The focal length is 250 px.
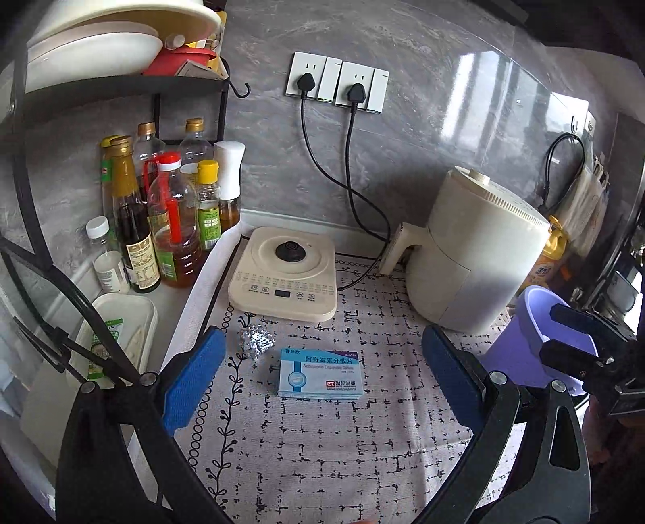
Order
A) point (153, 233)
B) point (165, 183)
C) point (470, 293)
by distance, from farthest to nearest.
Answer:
point (470, 293), point (153, 233), point (165, 183)

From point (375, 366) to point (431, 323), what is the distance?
15.9 centimetres

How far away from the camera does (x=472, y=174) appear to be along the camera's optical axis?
0.335 meters

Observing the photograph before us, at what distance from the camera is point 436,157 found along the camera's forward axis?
1.448 feet

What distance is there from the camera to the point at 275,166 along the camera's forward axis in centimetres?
46.0

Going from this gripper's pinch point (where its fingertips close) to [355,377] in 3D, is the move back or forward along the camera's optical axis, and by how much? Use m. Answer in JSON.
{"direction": "forward", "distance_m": 0.155}

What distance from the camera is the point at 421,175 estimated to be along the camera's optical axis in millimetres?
467

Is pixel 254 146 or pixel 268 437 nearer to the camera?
pixel 268 437

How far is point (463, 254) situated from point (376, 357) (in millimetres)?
202

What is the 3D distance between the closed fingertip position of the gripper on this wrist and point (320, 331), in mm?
247

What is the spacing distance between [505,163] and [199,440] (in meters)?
0.744

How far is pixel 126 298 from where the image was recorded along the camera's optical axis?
0.977ft

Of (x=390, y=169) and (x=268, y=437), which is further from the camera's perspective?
(x=390, y=169)

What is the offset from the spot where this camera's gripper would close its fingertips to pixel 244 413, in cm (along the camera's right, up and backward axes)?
(-9.1, -14.6, -10.8)

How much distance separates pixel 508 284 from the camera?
0.327 m

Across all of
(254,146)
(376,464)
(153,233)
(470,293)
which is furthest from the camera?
(254,146)

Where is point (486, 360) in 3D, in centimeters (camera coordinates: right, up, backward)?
(25.4, -15.8, -29.7)

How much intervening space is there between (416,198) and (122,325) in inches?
22.98

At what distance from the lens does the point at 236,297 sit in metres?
0.345

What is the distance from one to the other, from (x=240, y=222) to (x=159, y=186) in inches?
8.43

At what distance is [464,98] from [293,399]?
596mm

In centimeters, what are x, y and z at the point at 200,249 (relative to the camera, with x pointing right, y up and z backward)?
(-20.3, 1.5, -37.8)

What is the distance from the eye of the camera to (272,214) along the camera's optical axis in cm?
52.0

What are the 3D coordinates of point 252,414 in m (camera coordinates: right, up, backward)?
(-0.081, -0.183, -0.240)

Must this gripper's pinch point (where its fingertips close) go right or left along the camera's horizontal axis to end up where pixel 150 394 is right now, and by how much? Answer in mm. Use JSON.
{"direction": "left", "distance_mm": 55}

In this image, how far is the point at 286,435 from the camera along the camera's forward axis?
228mm
